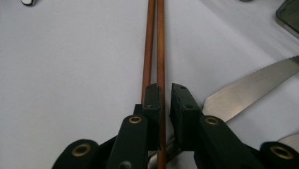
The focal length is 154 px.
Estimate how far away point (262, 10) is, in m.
0.143
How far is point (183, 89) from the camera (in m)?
0.091
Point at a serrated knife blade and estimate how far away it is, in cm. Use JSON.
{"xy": [252, 87], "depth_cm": 11.2}
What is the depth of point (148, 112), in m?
0.072
